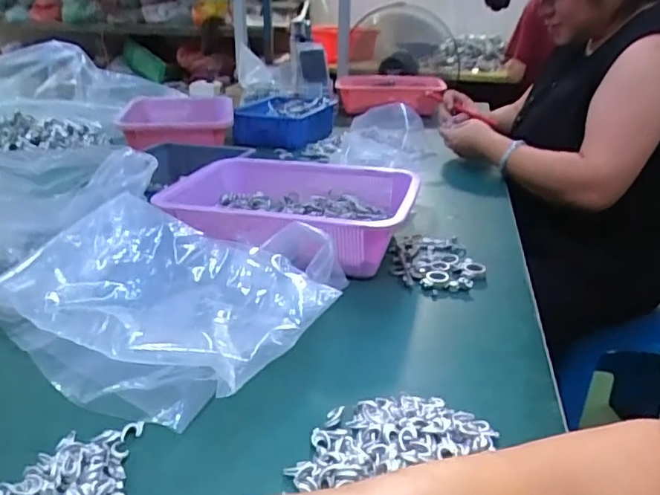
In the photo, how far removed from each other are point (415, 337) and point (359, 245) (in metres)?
0.12

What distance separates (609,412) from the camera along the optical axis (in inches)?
56.71

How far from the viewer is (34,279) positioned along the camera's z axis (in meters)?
0.54

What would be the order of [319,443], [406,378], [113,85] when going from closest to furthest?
[319,443]
[406,378]
[113,85]

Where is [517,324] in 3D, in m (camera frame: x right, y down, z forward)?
(0.186, 0.076, 0.554)

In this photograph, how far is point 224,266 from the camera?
1.791 ft

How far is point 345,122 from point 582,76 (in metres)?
0.56

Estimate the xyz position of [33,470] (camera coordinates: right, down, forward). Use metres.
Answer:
(-0.190, 0.144, 0.359)

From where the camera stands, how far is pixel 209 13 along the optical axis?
2.29 m

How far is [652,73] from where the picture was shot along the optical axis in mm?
776

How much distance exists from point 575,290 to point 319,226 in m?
0.51

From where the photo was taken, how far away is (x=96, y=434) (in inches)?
16.26

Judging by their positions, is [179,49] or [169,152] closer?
[169,152]

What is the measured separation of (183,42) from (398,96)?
1.62 metres

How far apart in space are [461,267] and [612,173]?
0.35 m

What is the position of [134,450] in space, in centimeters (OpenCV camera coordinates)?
(-13.9, 14.5, 40.0)

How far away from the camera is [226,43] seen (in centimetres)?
246.6

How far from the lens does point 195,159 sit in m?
0.94

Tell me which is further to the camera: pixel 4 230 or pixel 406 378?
pixel 4 230

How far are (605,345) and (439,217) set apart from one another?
0.48 m

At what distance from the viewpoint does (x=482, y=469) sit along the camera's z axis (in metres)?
0.27

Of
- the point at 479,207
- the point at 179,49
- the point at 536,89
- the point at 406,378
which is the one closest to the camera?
the point at 406,378

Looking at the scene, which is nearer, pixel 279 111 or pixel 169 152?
pixel 169 152
